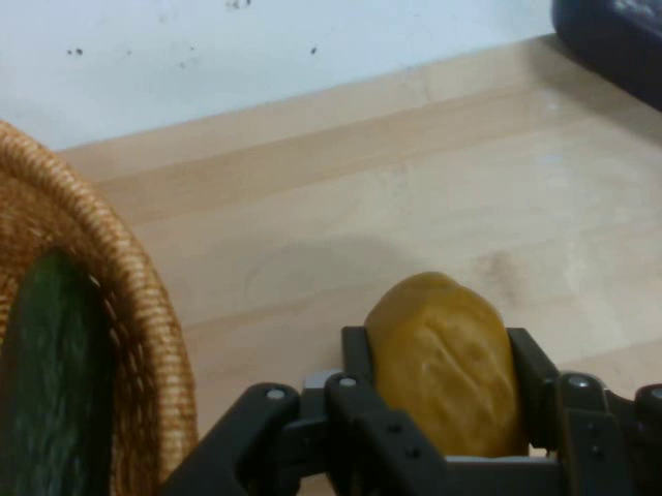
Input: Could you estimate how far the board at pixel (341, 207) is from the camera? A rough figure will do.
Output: 0.27 m
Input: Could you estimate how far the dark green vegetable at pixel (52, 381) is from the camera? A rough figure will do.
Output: 0.21 m
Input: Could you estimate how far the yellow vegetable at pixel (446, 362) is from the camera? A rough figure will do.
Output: 0.16 m
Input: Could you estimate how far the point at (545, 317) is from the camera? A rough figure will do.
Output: 0.25 m
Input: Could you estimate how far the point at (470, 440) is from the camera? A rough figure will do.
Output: 0.15 m
